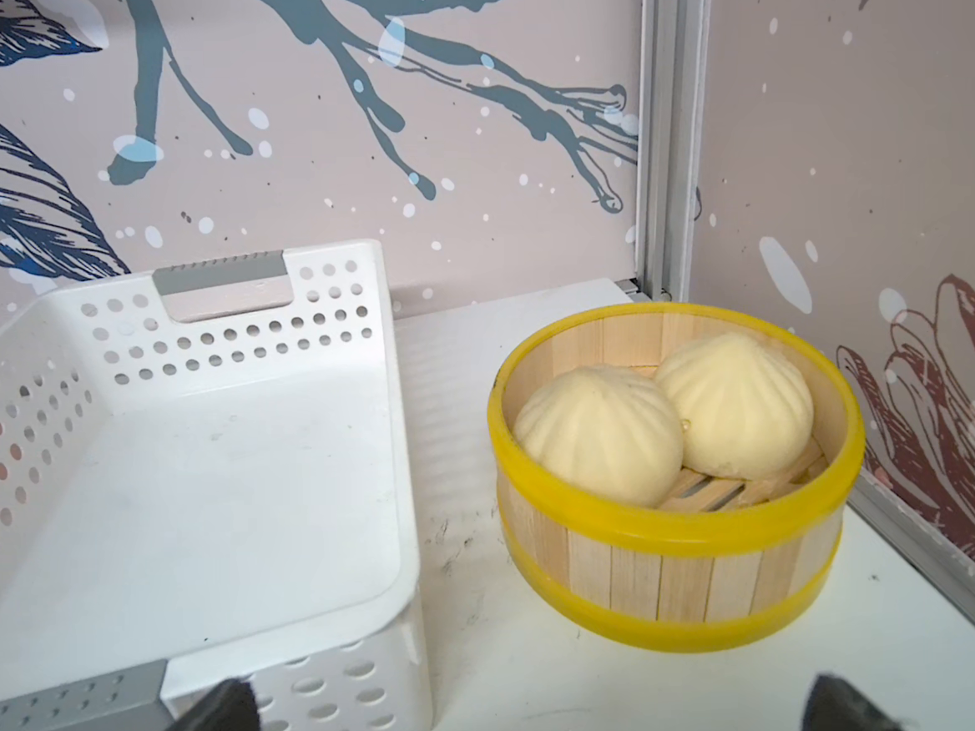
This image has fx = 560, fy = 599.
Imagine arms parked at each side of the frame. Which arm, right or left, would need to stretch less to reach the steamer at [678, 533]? right
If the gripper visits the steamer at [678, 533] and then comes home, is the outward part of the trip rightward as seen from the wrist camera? yes
